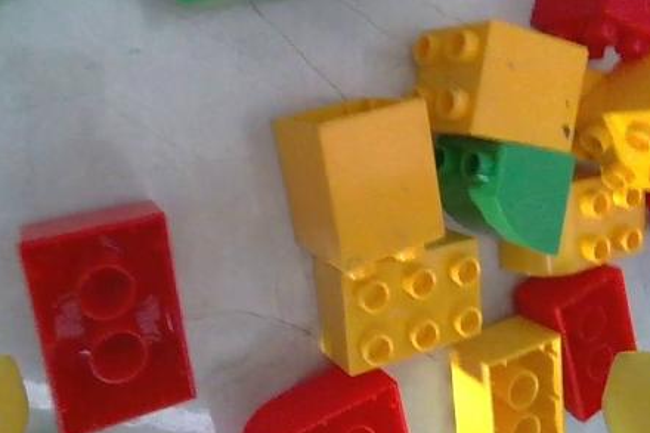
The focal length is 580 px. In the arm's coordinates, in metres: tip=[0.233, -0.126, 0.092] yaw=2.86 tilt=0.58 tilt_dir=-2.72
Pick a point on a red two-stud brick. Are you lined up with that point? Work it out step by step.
Red two-stud brick: pixel (99, 266)
Where the gripper would land: (188, 271)
Offset right in the picture ≈ -0.026 m
Offset up in the picture ≈ 0.009 m
Picture right, in the arm's axes = (cos(yaw), sin(yaw)) = (cos(2.86), sin(2.86)) = (-0.961, 0.278)
Picture up, in the arm's axes = (-sin(yaw), cos(yaw)) = (-0.278, -0.961)
Move = offset right × picture right + offset up × picture up = -0.026 × (-0.961, 0.278) + 0.009 × (-0.278, -0.961) = (0.022, -0.016) m
New position = tip + move = (0.233, -0.126) + (0.022, -0.016) = (0.255, -0.142) m
Length of the move = √(0.022² + (-0.016)²) = 0.027 m
Lined up (within 0.02 m)? 0.027 ≥ 0.02, so no
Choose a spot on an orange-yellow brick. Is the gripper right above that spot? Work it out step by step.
Orange-yellow brick: pixel (395, 311)
Where the gripper would land: (188, 271)
Offset right in the picture ≈ 0.054 m
Offset up in the picture ≈ -0.014 m
Picture right, in the arm's axes = (cos(yaw), sin(yaw)) = (cos(2.86), sin(2.86)) = (-0.961, 0.278)
Picture up, in the arm's axes = (-sin(yaw), cos(yaw)) = (-0.278, -0.961)
Move = offset right × picture right + offset up × picture up = 0.054 × (-0.961, 0.278) + (-0.014) × (-0.278, -0.961) = (-0.048, 0.028) m
New position = tip + move = (0.233, -0.126) + (-0.048, 0.028) = (0.185, -0.098) m
Length of the move = √((-0.048)² + 0.028²) = 0.056 m
Lined up (within 0.02 m)? 0.056 ≥ 0.02, so no
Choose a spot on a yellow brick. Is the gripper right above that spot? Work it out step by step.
Yellow brick: pixel (505, 370)
Where the gripper would land: (188, 271)
Offset right in the picture ≈ 0.098 m
Offset up in the picture ≈ -0.041 m
Picture right, in the arm's axes = (cos(yaw), sin(yaw)) = (cos(2.86), sin(2.86)) = (-0.961, 0.278)
Picture up, in the arm's axes = (-sin(yaw), cos(yaw)) = (-0.278, -0.961)
Move = offset right × picture right + offset up × picture up = 0.098 × (-0.961, 0.278) + (-0.041) × (-0.278, -0.961) = (-0.083, 0.067) m
New position = tip + move = (0.233, -0.126) + (-0.083, 0.067) = (0.150, -0.059) m
Length of the move = √((-0.083)² + 0.067²) = 0.107 m
Lined up (within 0.02 m)? 0.107 ≥ 0.02, so no
